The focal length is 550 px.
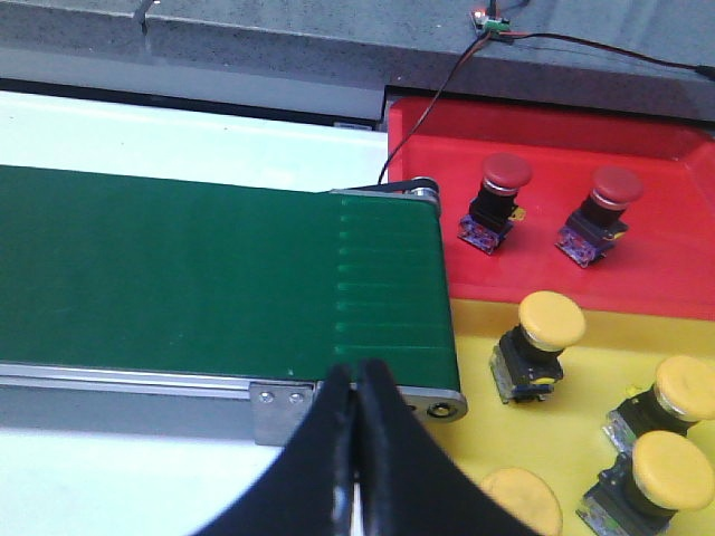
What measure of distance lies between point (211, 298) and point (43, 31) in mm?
346

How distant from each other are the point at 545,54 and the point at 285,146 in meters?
0.253

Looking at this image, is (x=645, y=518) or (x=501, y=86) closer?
(x=645, y=518)

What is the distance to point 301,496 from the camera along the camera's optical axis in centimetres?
6.8

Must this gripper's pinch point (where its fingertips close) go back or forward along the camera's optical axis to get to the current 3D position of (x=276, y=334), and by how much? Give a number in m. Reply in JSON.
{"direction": "forward", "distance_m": 0.185}

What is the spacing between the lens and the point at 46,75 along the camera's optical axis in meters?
0.544

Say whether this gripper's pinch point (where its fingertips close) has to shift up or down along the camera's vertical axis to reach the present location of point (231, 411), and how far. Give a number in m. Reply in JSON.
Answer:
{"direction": "down", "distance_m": 0.059}

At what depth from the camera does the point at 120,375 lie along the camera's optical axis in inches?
11.01

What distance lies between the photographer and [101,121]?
0.534 metres

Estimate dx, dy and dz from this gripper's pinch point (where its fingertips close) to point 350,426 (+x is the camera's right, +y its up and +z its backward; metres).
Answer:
(-0.004, 0.005, 0.029)

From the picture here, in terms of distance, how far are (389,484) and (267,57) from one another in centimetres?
48.4

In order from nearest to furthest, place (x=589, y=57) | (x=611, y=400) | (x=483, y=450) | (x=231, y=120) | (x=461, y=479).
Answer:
(x=461, y=479) < (x=483, y=450) < (x=611, y=400) < (x=589, y=57) < (x=231, y=120)

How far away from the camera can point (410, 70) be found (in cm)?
50.2

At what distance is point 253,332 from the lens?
301mm

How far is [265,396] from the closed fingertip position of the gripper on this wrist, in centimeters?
18.2

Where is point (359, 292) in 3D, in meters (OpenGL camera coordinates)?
(0.003, -0.022, -0.328)

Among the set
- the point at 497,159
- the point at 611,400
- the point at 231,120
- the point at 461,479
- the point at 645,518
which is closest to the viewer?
the point at 461,479

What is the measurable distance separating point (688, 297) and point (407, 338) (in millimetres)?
268

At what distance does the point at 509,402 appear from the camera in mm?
361

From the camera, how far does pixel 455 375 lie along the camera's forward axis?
0.295m

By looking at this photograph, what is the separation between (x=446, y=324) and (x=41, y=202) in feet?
0.863

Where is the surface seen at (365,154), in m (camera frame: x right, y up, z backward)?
(0.012, 0.098, -0.534)

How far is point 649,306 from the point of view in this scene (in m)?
0.388

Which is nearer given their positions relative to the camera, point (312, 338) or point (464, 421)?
point (312, 338)

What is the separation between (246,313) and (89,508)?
0.433ft

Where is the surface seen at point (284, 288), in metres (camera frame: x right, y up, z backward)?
(-0.041, -0.020, -0.324)

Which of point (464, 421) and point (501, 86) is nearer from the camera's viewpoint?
point (464, 421)
